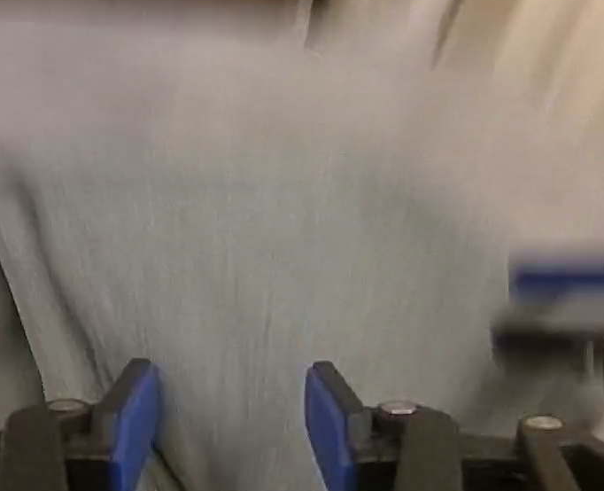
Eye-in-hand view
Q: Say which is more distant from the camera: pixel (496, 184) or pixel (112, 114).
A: Pixel (496, 184).
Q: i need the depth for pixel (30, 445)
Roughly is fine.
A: 0.08 m.
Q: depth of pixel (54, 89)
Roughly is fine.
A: 0.38 m.
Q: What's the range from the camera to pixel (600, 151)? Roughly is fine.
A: 0.76 m.
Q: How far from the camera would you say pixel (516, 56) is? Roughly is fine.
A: 1.78 m.
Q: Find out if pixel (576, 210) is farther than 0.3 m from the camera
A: Yes.
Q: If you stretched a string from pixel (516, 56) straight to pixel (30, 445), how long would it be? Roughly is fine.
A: 1.92 m.
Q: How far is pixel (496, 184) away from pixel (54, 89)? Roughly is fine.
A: 0.36 m.
